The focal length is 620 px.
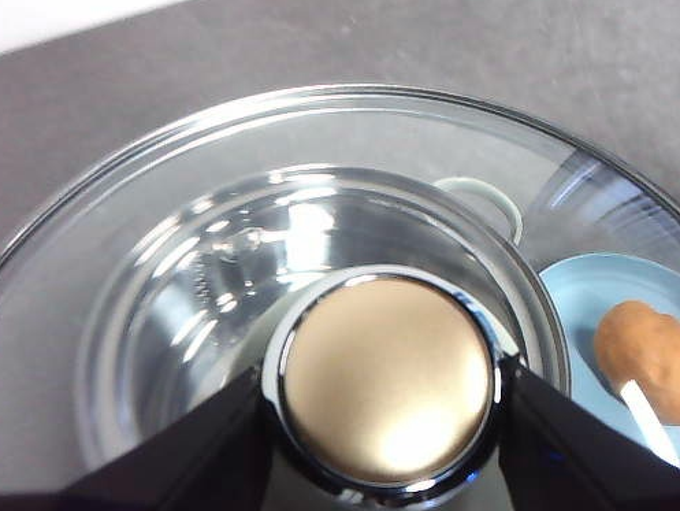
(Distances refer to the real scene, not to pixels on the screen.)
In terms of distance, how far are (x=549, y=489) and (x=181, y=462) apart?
2.15 inches

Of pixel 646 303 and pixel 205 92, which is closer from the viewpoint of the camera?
pixel 646 303

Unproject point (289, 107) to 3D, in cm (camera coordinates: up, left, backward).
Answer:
(4.6, 1.6, -19.6)

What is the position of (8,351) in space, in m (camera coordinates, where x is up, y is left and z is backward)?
(-0.069, 0.237, -0.468)

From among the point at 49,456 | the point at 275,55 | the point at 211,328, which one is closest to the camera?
the point at 211,328

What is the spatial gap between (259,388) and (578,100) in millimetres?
618

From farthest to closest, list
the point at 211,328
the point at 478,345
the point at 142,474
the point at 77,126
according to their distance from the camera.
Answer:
the point at 77,126 → the point at 211,328 → the point at 478,345 → the point at 142,474

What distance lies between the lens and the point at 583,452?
0.283 ft

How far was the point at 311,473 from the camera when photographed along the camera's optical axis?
100mm

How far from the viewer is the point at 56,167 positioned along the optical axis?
21.95 inches

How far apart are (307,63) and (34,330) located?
0.366 meters

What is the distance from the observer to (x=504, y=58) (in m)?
0.676

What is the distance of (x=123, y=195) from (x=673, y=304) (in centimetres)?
45.4

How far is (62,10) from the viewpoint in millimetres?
646

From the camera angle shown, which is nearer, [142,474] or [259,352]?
[142,474]

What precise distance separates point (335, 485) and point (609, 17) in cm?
78.2

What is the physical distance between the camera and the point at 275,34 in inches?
26.82

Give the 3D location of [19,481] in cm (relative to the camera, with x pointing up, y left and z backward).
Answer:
(-14.6, 20.6, -42.1)

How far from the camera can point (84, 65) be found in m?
0.638

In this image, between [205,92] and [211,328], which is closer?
[211,328]

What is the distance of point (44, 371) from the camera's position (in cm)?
46.0

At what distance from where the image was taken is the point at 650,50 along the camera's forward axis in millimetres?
697

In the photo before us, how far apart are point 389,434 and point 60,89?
61.3 centimetres
